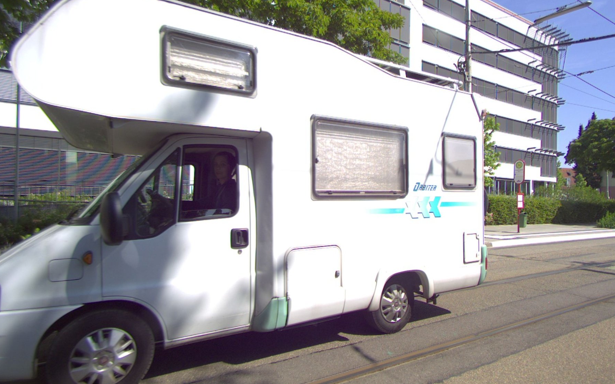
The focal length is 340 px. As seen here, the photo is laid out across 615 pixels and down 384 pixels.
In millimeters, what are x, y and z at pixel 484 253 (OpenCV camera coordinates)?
(2354, 788, 4463)

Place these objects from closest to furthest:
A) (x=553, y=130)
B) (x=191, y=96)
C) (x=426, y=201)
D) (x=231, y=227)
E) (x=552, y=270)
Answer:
(x=191, y=96) < (x=231, y=227) < (x=426, y=201) < (x=552, y=270) < (x=553, y=130)

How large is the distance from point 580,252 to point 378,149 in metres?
10.7

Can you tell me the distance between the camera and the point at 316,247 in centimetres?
320

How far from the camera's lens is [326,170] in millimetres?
3262

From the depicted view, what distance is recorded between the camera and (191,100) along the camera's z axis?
2.65 metres

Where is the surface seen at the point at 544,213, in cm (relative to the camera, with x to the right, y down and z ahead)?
(1757, 155, 2484)

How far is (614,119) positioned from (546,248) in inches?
941

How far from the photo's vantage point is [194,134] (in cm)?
269

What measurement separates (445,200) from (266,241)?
7.71 feet

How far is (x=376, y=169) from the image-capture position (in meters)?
3.67

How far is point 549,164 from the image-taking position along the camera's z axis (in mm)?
40590

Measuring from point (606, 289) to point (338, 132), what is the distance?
612 centimetres

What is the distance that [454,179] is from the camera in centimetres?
421

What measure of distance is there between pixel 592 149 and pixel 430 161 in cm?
3119

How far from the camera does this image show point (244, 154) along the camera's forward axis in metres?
3.08

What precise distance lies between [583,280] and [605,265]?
8.59 ft

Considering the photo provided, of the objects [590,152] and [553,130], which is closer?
[590,152]

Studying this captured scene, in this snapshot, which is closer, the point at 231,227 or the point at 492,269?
the point at 231,227

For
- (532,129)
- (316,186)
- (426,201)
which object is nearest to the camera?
(316,186)

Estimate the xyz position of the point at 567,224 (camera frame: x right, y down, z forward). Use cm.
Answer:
(1758, 213, 2263)

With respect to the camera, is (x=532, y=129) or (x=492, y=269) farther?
(x=532, y=129)

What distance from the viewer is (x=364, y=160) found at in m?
3.58
